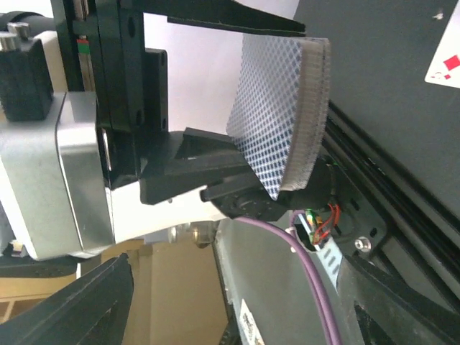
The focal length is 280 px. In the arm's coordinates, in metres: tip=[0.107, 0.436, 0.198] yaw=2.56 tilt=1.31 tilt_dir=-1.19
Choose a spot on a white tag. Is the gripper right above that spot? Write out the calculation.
White tag: pixel (444, 67)
Where the gripper would land: right of the image
Offset right in the image ≈ -0.051 m
Offset up in the image ≈ 0.130 m
Image right, in the arm's axes = (cos(yaw), sin(yaw)) = (cos(2.56), sin(2.56)) = (-0.836, 0.549)
Image up, in the arm's axes = (-sin(yaw), cos(yaw)) = (-0.549, -0.836)
Move = offset right · image right + offset up · image up = -0.051 · (-0.836, 0.549) + 0.130 · (-0.549, -0.836) = (-0.029, -0.137) m
New position = tip + move = (0.107, 0.436) + (-0.029, -0.137) = (0.078, 0.299) m
Distance to move = √((-0.029)² + (-0.137)²) = 0.140 m
Lined up (within 0.02 m)? 0.140 ≥ 0.02, so no
